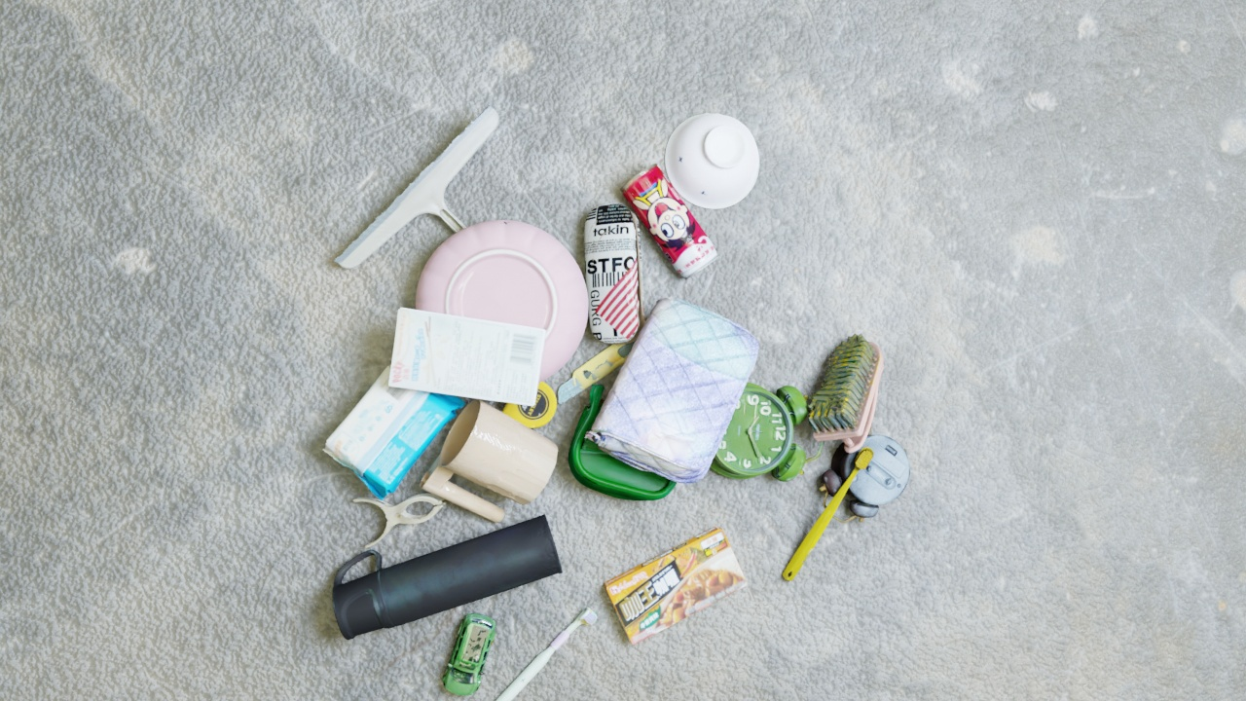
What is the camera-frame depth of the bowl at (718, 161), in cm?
105.6
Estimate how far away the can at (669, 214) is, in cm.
104.8
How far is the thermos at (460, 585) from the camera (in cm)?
98.8
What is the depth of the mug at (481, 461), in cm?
98.7
